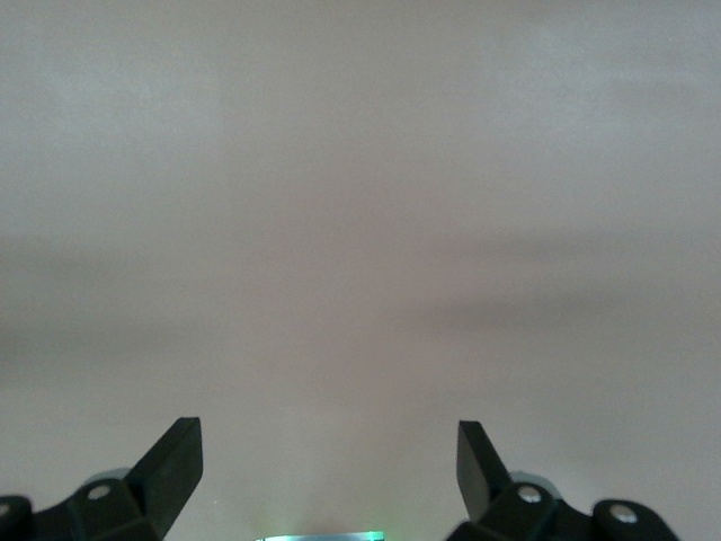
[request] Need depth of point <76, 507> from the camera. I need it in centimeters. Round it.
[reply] 10
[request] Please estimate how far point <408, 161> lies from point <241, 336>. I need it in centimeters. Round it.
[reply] 30
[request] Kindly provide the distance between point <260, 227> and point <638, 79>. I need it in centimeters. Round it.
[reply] 48
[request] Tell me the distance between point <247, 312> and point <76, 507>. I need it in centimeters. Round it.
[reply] 46
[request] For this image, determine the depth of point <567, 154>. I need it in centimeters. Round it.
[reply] 52
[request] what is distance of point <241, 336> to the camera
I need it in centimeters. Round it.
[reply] 56
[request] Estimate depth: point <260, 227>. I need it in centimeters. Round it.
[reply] 53
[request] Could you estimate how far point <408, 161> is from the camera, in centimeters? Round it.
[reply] 51
